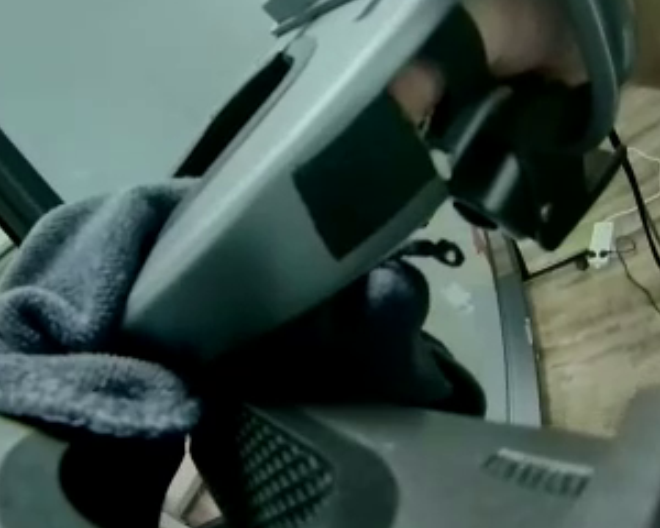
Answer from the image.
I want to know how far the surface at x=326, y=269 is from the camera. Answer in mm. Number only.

89

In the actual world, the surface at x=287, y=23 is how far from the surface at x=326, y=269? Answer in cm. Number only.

10.4

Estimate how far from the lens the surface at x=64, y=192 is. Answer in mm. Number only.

89

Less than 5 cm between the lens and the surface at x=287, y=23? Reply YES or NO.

NO

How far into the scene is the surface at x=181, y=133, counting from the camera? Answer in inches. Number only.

5.6

